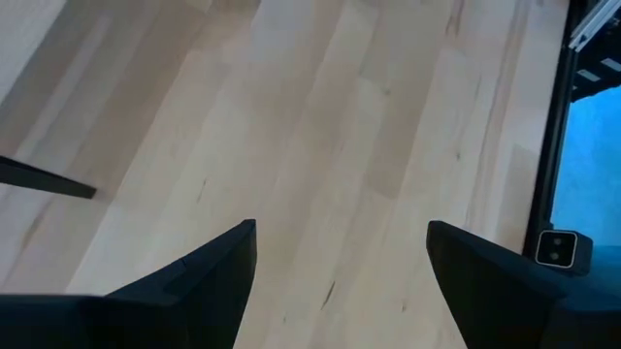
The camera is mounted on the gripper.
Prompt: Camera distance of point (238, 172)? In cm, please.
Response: 33.4 cm, roughly.

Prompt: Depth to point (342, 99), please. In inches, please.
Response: It's about 14.7 in away.

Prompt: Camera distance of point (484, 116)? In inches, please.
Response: 16.5 in, roughly.

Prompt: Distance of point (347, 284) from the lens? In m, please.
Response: 0.342 m from the camera.

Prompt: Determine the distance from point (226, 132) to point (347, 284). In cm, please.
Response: About 21.1 cm.

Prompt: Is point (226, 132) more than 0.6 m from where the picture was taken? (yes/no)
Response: No

